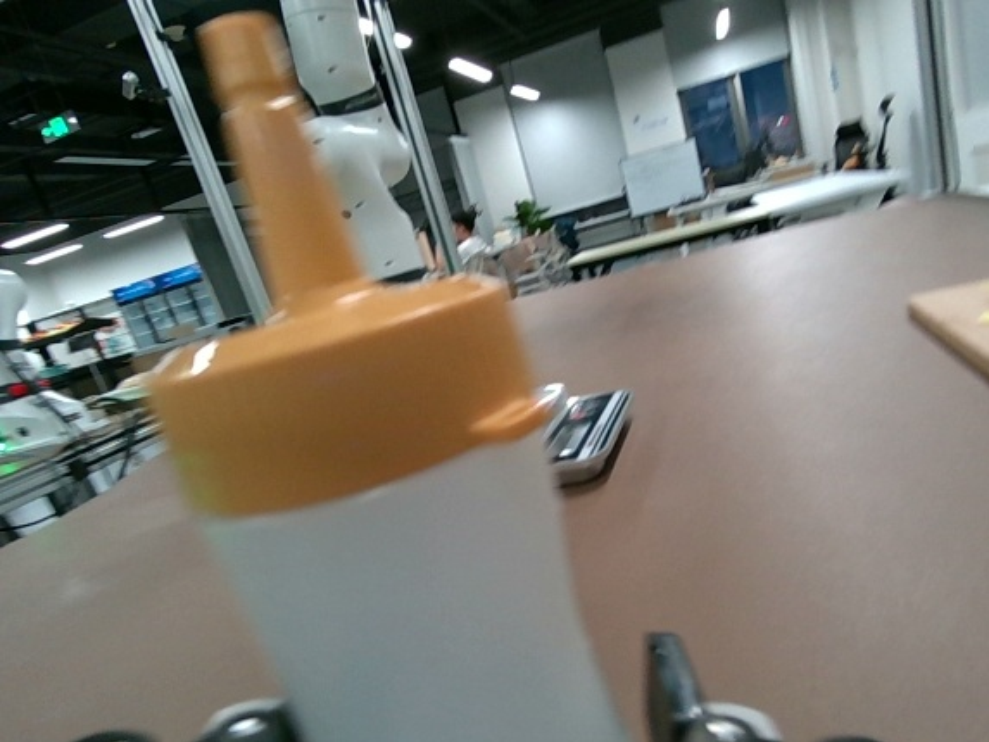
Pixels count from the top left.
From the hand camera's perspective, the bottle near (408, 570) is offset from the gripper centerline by 51 mm up.
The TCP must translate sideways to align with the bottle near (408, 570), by 8 mm to the left.
